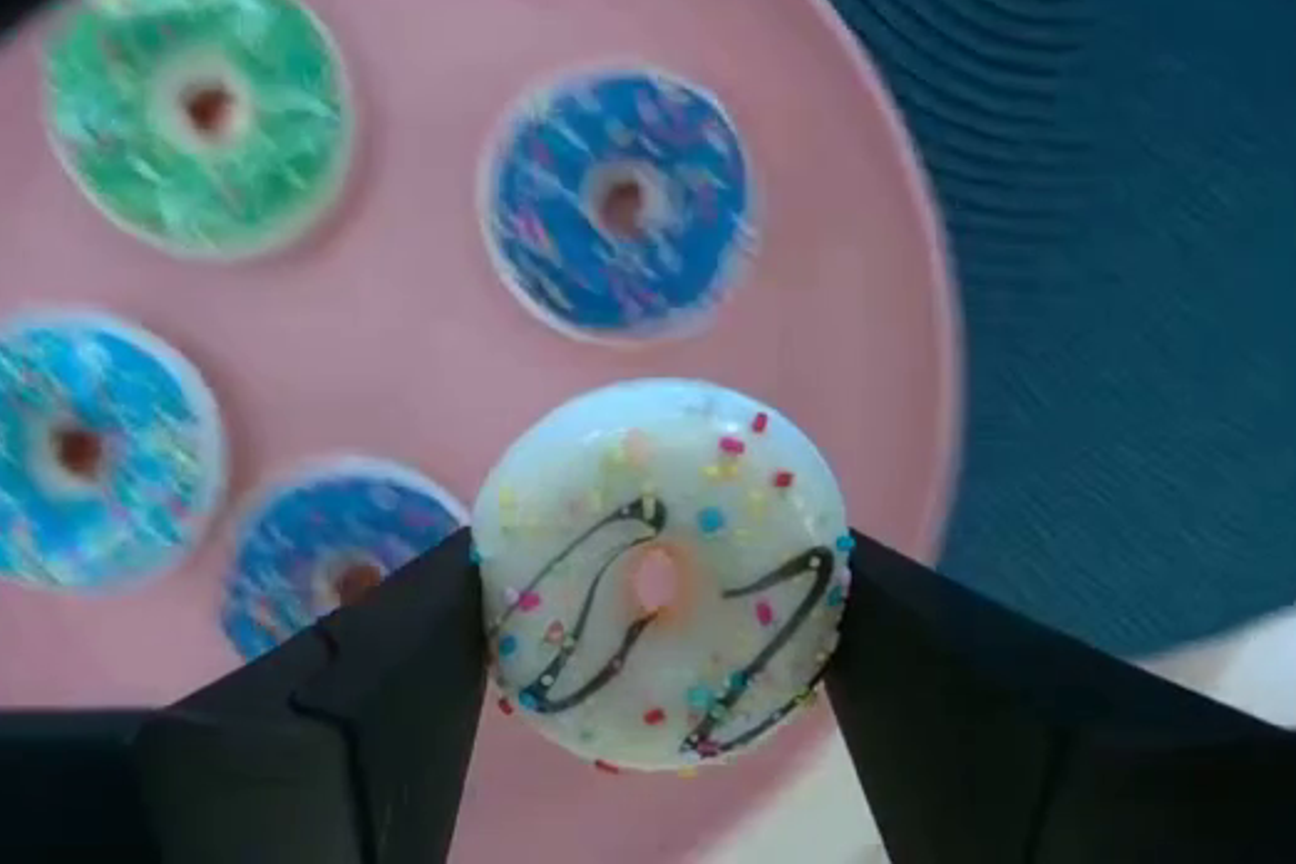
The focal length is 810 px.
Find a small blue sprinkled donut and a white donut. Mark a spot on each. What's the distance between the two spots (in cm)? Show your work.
Small blue sprinkled donut: at (343, 520), depth ~ 14.3 cm
White donut: at (664, 542), depth ~ 8.8 cm
Gap across the image ~ 5.2 cm
Depth gap = 14.3 - 8.8 = 5.5 cm
Total distance = sqrt(gap across the image**2 + depth gap**2) = sqrt(5.2**2 + 5.5**2) = 7.6 cm
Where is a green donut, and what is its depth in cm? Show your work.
Position in the image: (199, 98)
Edges: (50, 114), (351, 114)
Span in the image = 351 - 50 = 301 px
True span ~ 4.7 cm
Depth = focal length * true span / span in the image = 810 * 4.7 / 301 = 12.6 cm
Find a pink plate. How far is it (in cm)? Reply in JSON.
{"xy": [366, 346], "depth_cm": 15.2}
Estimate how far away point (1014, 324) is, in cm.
17.8
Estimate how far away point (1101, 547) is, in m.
0.18
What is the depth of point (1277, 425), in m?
0.19
